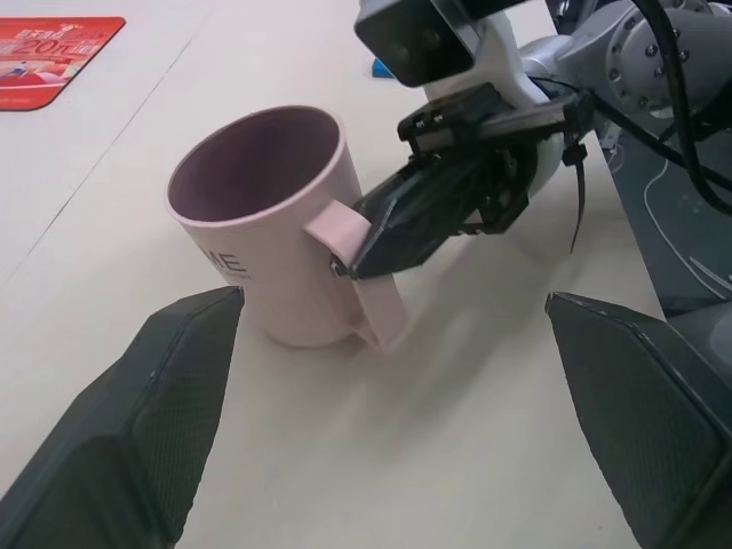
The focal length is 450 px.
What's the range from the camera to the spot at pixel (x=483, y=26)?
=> Approx. 169 mm.
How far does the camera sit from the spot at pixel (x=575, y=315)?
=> Approx. 91 mm.
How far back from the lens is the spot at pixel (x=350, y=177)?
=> Approx. 187 mm.
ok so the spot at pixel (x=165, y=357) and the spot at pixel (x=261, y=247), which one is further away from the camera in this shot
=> The spot at pixel (x=261, y=247).
